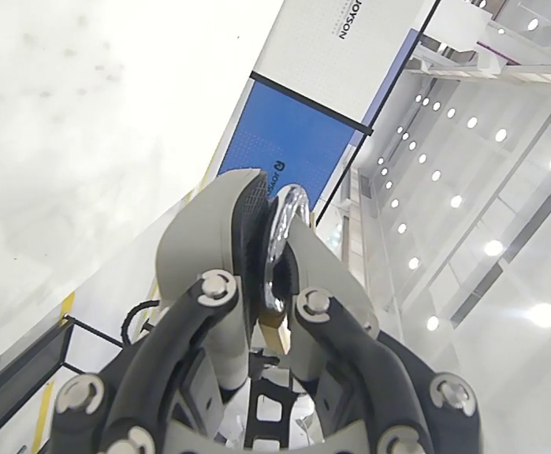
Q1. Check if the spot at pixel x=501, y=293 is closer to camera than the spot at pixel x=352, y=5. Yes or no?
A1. No

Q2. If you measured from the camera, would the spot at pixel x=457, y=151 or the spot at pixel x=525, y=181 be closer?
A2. The spot at pixel x=525, y=181

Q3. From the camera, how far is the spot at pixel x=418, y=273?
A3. Approximately 1043 cm

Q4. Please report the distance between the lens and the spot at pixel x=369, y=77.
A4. Approximately 278 cm

